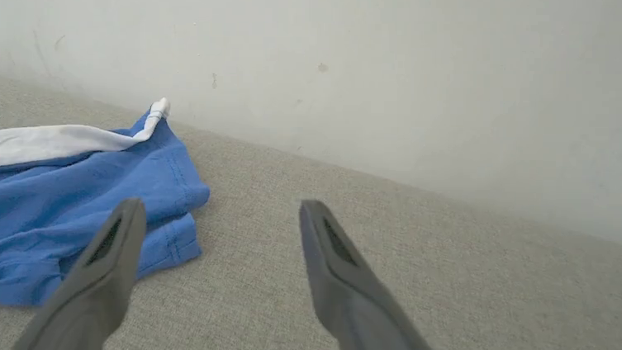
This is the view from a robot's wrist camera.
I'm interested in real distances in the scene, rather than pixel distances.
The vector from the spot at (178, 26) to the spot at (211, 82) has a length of 7.7 cm.
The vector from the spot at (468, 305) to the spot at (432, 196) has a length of 12.1 cm.
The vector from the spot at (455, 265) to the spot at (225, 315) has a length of 17.2 cm.
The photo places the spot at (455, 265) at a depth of 30.9 cm.
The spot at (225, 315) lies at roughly 21.6 cm from the camera.
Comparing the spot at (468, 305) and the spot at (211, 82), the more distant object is the spot at (211, 82).
